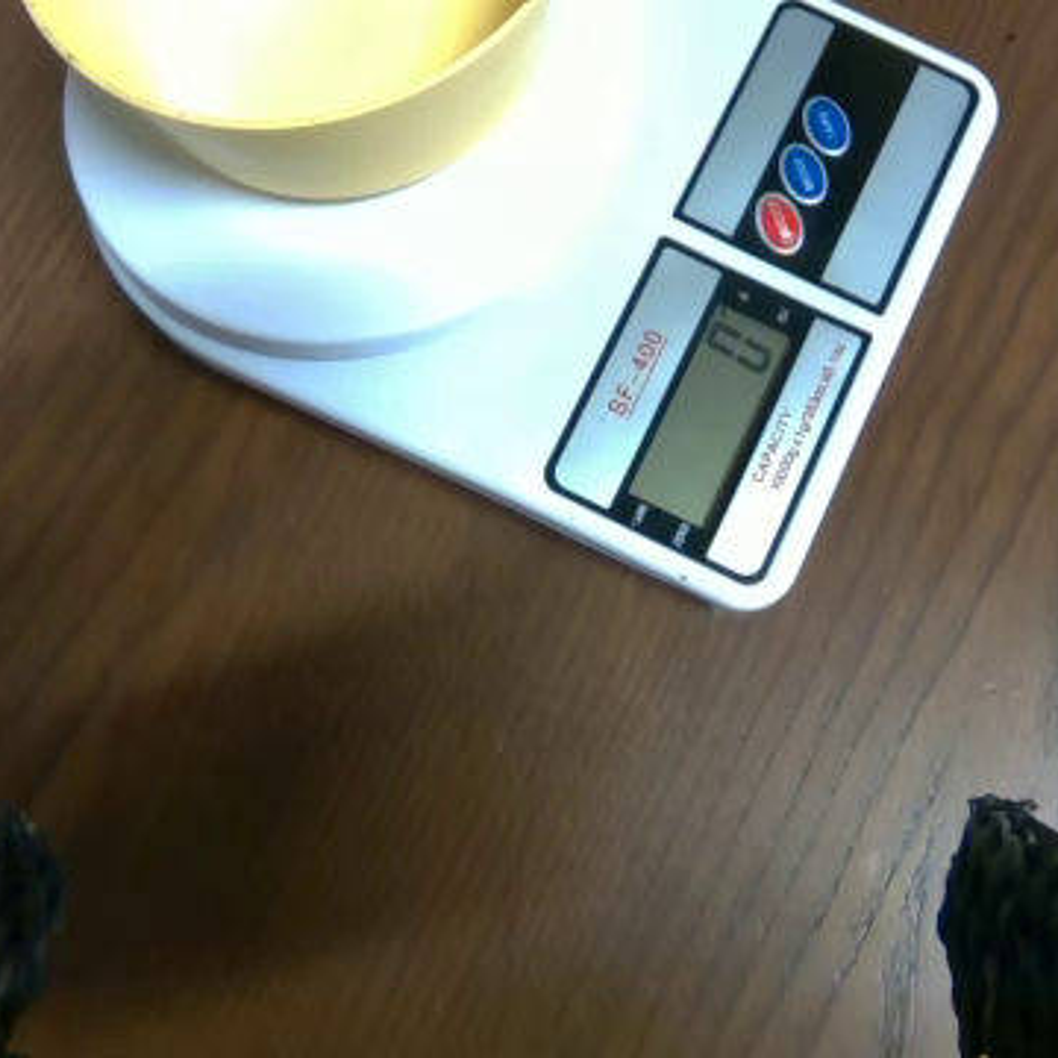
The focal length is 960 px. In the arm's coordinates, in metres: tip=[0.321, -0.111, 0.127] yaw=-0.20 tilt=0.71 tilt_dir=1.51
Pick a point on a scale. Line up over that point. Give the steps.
Scale: pixel (742, 383)
Spot straight below the gripper: (569, 810)
Offset right in the image ≈ 0.041 m
Offset up in the image ≈ 0.098 m
Image right, in the arm's axes = (cos(yaw), sin(yaw)) = (cos(-0.20), sin(-0.20)) = (0.980, -0.199)
Image up, in the arm's axes = (-sin(yaw), cos(yaw)) = (0.199, 0.980)
Move = offset right · image right + offset up · image up = 0.041 · (0.980, -0.199) + 0.098 · (0.199, 0.980) = (0.060, 0.088) m
Target = tip + move = (0.321, -0.111) + (0.060, 0.088) = (0.381, -0.023) m
Distance to move = √(0.060² + 0.088²) = 0.107 m
Lined up before moving (within 0.02 m)? 0.107 ≥ 0.02, so no
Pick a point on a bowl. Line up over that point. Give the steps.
Bowl: pixel (298, 72)
Spot straight below the gripper: (569, 810)
Offset right in the image ≈ -0.060 m
Offset up in the image ≈ 0.166 m
Image right, in the arm's axes = (cos(yaw), sin(yaw)) = (cos(-0.20), sin(-0.20)) = (0.980, -0.199)
Image up, in the arm's axes = (-sin(yaw), cos(yaw)) = (0.199, 0.980)
Move = offset right · image right + offset up · image up = -0.060 · (0.980, -0.199) + 0.166 · (0.199, 0.980) = (-0.026, 0.175) m
Target = tip + move = (0.321, -0.111) + (-0.026, 0.175) = (0.295, 0.064) m
Distance to move = √((-0.026)² + 0.175²) = 0.177 m
Lined up before moving (within 0.02 m)? 0.177 ≥ 0.02, so no
